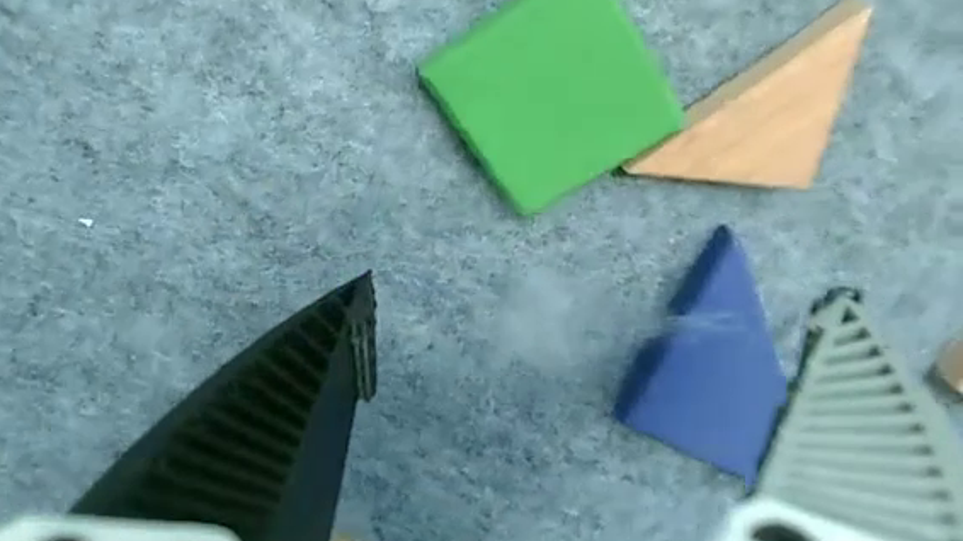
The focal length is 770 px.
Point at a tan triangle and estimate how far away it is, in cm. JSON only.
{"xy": [763, 114], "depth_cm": 13.5}
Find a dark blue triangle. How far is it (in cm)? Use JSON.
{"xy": [706, 361], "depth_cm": 15.8}
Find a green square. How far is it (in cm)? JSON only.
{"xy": [553, 84], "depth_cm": 13.2}
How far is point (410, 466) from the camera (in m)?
0.181
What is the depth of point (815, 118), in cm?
13.6
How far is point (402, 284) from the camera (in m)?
0.161
